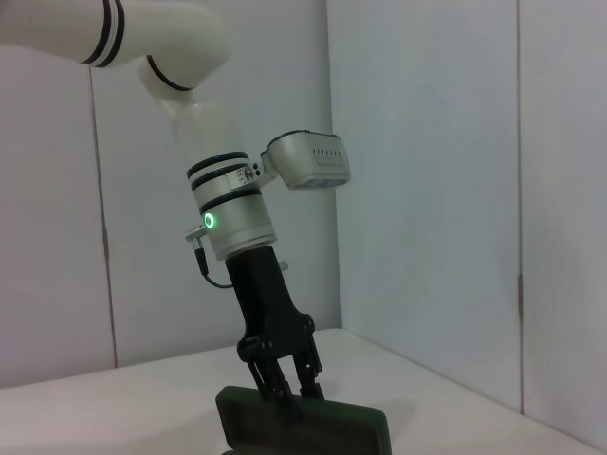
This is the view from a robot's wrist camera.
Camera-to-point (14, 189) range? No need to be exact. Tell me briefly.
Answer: Maybe 77 centimeters.
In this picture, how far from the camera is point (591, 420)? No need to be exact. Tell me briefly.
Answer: Roughly 53 centimeters.
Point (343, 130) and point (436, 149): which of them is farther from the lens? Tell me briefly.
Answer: That's point (343, 130).
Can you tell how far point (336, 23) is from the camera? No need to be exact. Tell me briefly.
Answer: Maybe 88 centimeters.
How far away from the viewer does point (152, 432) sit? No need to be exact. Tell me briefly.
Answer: Point (152, 432) sits about 61 centimeters away.
